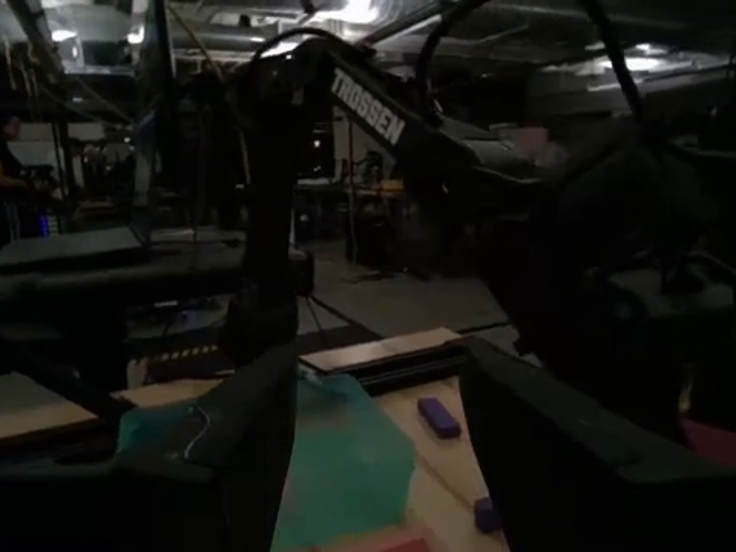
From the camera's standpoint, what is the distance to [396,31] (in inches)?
185.88

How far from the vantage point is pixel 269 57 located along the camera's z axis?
0.451 meters

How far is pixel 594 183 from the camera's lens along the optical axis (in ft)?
0.899

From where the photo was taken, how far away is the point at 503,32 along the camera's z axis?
531.8 cm

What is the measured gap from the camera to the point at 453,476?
51.0 centimetres

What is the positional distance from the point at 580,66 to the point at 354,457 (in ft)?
19.184

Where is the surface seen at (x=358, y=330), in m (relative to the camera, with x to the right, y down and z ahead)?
(-0.075, 0.369, 3.383)

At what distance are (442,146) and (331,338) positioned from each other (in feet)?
9.804

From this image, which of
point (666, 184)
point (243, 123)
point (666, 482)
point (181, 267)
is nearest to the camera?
point (666, 482)

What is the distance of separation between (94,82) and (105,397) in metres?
5.022

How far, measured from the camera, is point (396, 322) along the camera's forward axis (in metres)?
3.524

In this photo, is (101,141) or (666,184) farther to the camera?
(101,141)

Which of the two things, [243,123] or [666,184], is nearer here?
[666,184]

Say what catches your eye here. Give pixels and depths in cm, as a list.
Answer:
- person (0, 155): 389.4 cm

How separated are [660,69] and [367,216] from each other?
129.35 inches

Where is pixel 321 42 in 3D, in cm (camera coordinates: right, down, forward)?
(-4.0, -19.8, 42.1)

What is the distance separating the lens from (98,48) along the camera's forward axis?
4.546 meters

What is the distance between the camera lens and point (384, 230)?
16.506 ft
